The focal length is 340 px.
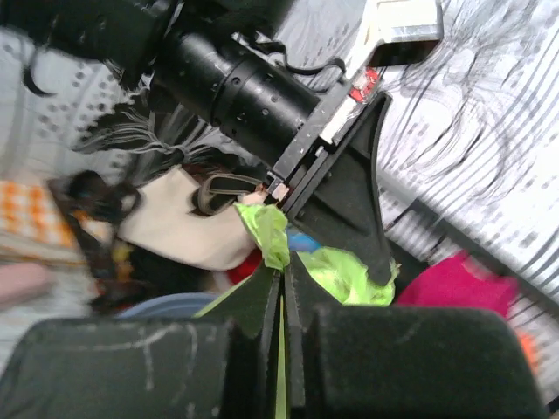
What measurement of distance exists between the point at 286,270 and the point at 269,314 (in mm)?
35

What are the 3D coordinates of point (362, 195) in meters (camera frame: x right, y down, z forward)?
(0.051, -0.012, 0.215)

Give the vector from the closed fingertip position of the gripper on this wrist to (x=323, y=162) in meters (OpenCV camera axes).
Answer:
(0.025, -0.049, 0.052)

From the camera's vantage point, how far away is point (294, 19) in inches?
28.82

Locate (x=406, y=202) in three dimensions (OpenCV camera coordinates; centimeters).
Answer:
(27.3, -2.5, 73.6)

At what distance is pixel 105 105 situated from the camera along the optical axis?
25.14 inches

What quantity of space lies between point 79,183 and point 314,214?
613mm

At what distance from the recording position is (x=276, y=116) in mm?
208

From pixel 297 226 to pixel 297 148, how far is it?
48 mm

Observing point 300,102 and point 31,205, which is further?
point 31,205

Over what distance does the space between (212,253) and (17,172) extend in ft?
1.294

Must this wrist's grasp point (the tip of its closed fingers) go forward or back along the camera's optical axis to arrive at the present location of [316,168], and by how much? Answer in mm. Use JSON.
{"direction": "forward", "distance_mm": 51}

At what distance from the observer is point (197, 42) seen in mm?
208

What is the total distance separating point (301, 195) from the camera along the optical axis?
203 mm

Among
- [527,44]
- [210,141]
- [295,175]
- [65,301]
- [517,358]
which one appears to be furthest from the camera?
[210,141]

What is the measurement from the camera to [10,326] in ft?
1.594

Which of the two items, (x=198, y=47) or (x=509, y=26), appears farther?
(x=509, y=26)

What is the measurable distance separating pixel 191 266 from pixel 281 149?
1.714ft

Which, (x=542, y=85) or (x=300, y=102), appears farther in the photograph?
(x=542, y=85)

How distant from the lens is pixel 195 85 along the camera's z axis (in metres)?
0.214

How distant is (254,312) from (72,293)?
625 millimetres

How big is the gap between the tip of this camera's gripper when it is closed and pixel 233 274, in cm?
54.5

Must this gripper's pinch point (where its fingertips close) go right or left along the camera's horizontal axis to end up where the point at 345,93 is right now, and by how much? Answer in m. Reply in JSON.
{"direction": "right", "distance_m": 0.037}

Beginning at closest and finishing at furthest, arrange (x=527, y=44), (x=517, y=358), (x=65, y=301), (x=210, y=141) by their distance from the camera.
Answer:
(x=517, y=358), (x=65, y=301), (x=527, y=44), (x=210, y=141)

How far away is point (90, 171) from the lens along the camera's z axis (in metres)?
0.680

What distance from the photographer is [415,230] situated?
71.8 centimetres

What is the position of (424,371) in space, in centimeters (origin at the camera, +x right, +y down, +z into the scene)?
(1.3, 1.4, 3.1)
